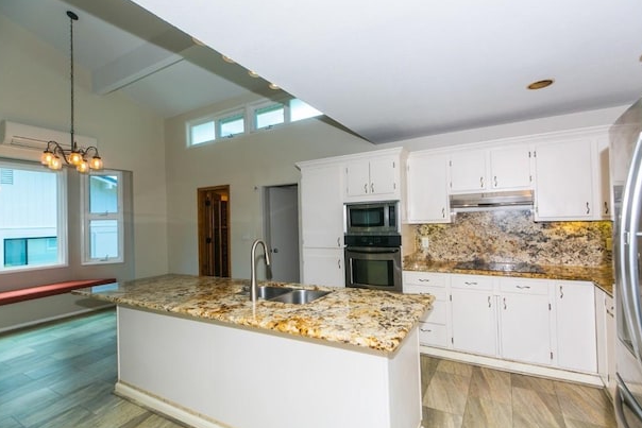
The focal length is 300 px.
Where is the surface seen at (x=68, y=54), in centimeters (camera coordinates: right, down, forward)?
(-408, -258, 488)

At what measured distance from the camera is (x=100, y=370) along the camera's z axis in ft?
10.0

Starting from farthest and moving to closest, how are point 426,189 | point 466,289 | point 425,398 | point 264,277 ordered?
1. point 264,277
2. point 426,189
3. point 466,289
4. point 425,398

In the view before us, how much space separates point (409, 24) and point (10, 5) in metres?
5.76

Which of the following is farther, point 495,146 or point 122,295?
point 495,146

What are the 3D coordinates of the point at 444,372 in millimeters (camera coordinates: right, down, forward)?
(1176, 1504, 2774)

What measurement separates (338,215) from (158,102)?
182 inches

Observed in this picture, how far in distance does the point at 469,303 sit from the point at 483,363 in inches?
23.3

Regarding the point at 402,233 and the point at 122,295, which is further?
the point at 402,233

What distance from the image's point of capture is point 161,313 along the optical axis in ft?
7.44

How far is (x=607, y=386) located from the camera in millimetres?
2261

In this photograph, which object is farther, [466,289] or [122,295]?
[466,289]

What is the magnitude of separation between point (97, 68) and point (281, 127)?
130 inches

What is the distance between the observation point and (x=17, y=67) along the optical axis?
442cm

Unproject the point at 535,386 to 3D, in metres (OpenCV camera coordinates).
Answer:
(1.83, 1.47, 2.48)

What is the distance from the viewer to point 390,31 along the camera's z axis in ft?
5.31

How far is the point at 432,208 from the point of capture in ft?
11.2

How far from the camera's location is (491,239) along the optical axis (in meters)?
3.36

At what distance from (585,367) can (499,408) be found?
0.93 meters

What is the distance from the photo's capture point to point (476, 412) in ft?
7.11

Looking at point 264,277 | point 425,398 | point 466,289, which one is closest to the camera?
point 425,398

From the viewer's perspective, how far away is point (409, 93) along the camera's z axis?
2.43m

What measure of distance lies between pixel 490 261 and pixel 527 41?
93.4 inches
